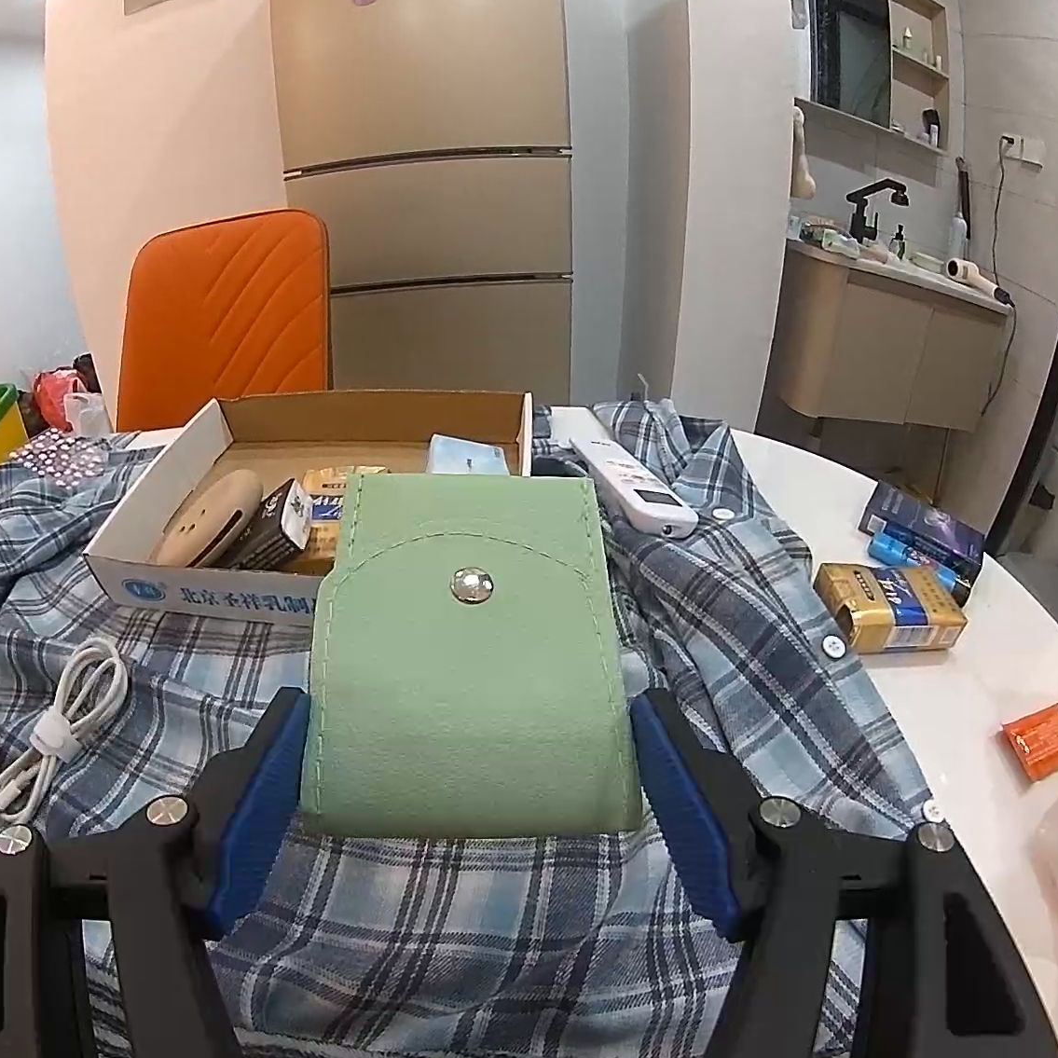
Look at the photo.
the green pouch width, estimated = 6.9 centimeters
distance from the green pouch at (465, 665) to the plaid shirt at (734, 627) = 15.9 centimeters
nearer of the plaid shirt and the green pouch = the green pouch
